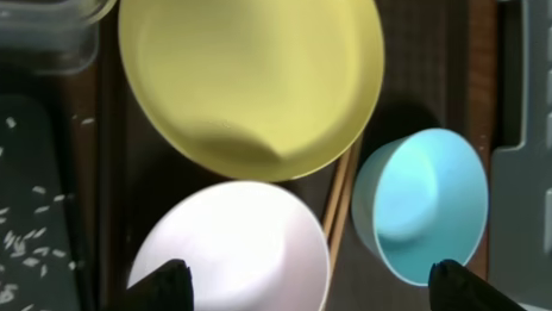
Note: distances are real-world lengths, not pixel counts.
Q: distance between pixel (183, 275) and pixel (130, 70)?

The real-world distance between pixel (183, 275) and pixel (130, 70) is approximately 16.0 cm.

Looking at this photo, what's the depth of pixel (257, 151)?

The distance from the camera to pixel (257, 151) is 27.5 cm.

Distance of pixel (57, 213) from the lens?

The camera sees pixel (57, 213) at a depth of 23.4 cm.

I'd like the distance from the camera to pixel (434, 185).

Pixel (434, 185) is at a depth of 34.1 cm.

How far back from the lens is pixel (183, 275)?

Pixel (183, 275) appears at a camera distance of 10.2 cm.

